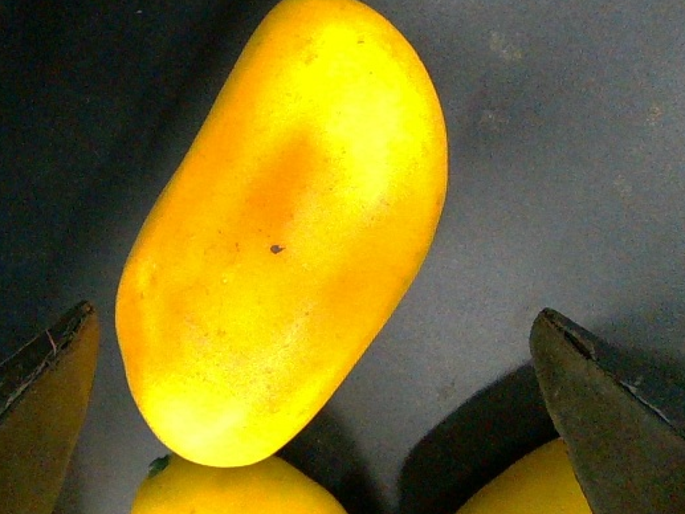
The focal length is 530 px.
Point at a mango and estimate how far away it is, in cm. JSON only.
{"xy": [284, 212], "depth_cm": 10.6}
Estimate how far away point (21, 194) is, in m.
0.174
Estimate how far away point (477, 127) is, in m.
0.138
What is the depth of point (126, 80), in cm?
15.6
